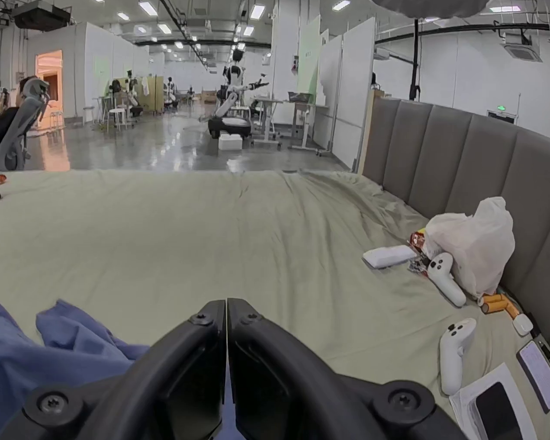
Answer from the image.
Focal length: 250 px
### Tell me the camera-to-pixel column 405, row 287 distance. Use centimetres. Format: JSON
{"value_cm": 43.6}

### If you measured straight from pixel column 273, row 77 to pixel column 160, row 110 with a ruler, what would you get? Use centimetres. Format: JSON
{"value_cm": 320.7}

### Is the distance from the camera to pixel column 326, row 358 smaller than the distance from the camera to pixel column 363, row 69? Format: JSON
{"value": true}

